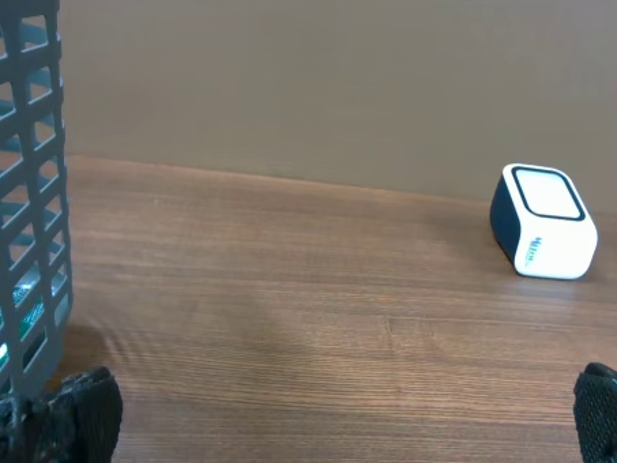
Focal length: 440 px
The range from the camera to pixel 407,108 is 57.4 centimetres.
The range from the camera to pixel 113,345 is 33.7 centimetres.
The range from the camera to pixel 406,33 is 52.7 centimetres.
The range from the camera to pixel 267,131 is 60.0 centimetres.
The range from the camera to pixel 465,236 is 53.1 centimetres.
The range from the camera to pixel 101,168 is 59.5 centimetres.
